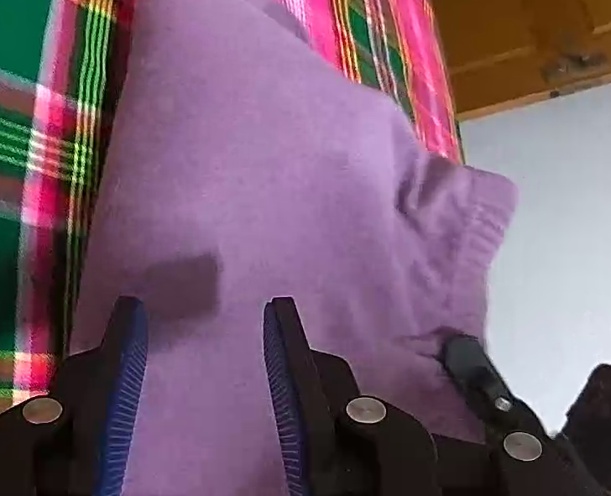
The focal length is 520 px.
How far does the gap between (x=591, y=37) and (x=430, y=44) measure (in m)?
0.868

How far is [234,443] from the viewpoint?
0.502ft

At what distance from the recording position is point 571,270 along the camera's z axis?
50.03 inches

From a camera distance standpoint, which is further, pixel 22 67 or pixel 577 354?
pixel 577 354

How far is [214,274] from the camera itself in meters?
0.144

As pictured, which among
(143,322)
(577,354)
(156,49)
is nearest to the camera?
(143,322)

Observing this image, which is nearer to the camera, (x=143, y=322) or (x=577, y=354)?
(x=143, y=322)

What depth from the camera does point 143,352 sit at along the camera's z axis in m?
0.118

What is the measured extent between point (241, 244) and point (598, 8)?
1.423 metres

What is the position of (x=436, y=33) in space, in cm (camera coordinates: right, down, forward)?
(18.2, -27.3, 62.6)

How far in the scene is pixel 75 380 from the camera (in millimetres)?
89

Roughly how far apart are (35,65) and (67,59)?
0.013 meters

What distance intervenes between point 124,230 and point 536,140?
4.822ft

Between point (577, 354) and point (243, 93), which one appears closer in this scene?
point (243, 93)

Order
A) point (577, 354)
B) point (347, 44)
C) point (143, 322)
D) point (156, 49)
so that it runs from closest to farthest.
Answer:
point (143, 322) < point (156, 49) < point (347, 44) < point (577, 354)

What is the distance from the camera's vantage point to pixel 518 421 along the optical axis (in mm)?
213

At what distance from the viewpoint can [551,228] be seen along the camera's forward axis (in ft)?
4.321

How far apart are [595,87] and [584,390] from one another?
4.007ft

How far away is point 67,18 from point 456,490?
16.6 cm

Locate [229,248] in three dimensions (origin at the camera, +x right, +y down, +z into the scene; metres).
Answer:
(-0.022, 0.000, 0.147)

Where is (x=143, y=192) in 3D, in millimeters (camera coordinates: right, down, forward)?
(-43, -15, 135)

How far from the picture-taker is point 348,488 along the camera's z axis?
7.6cm

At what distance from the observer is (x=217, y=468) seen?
0.485ft
